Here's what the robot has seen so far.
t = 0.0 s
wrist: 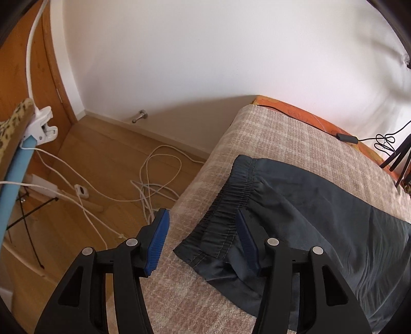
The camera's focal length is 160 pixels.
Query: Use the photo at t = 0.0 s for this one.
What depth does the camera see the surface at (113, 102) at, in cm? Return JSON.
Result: {"result_cm": 72.9}
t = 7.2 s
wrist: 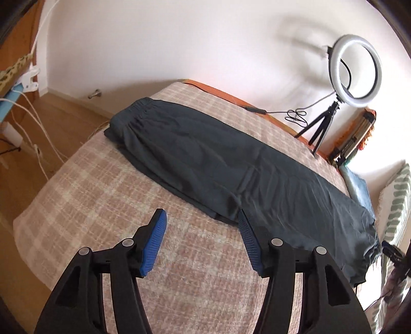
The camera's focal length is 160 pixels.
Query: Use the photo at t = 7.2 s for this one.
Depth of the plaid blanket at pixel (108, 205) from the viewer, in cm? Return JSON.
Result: {"result_cm": 15.7}
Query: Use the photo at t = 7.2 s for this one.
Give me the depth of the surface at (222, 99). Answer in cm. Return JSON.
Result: {"result_cm": 44.3}
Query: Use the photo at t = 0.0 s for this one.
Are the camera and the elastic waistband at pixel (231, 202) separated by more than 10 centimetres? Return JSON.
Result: {"result": true}
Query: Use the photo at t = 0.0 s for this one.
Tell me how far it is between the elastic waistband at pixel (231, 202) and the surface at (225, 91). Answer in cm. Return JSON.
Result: {"result_cm": 38.8}
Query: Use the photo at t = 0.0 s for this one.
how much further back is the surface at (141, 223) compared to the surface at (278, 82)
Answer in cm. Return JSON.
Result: {"result_cm": 18.1}
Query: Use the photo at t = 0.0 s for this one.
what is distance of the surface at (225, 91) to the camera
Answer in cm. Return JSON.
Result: {"result_cm": 43.3}
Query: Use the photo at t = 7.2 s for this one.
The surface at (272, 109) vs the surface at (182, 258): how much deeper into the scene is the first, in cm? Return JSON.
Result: {"result_cm": 35.1}
